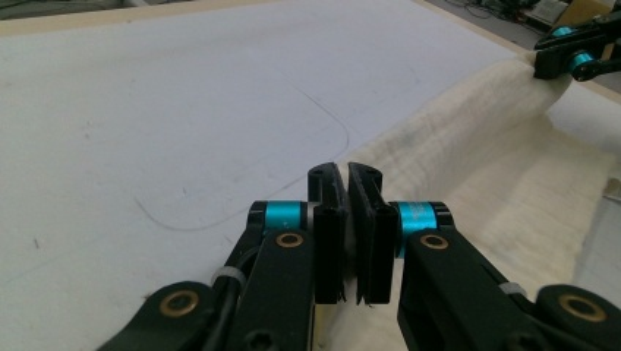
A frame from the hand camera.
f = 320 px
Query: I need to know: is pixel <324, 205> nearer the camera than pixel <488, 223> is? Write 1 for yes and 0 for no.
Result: 1
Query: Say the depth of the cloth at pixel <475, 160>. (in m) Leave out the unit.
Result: 0.227
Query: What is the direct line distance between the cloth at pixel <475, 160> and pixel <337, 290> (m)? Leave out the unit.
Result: 0.189
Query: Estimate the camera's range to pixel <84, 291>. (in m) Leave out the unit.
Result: 0.130
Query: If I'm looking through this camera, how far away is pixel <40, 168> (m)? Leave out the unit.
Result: 0.166
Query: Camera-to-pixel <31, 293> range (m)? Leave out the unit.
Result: 0.127
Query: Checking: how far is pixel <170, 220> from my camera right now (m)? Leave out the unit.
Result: 0.160
